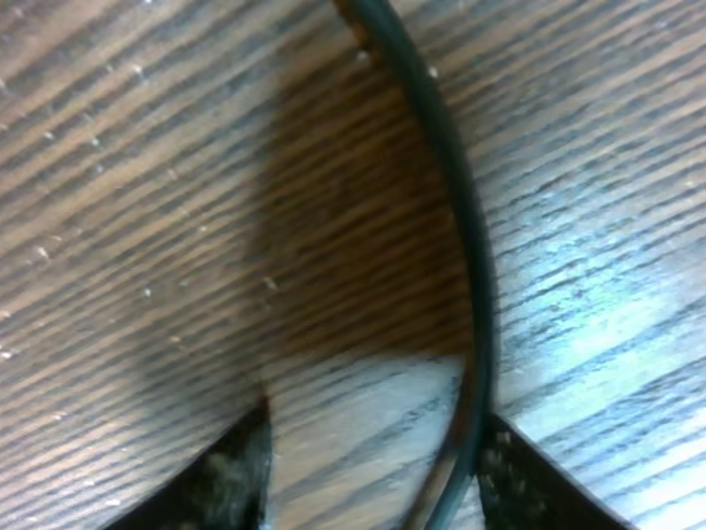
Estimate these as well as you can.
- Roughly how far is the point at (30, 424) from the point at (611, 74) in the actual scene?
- Just about 12.4 cm.
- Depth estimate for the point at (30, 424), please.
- About 10.1 cm from the camera.
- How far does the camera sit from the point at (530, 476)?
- 6.6 cm.
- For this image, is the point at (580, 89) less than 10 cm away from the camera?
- yes
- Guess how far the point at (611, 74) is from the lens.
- 6.5 cm.
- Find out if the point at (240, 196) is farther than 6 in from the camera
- no
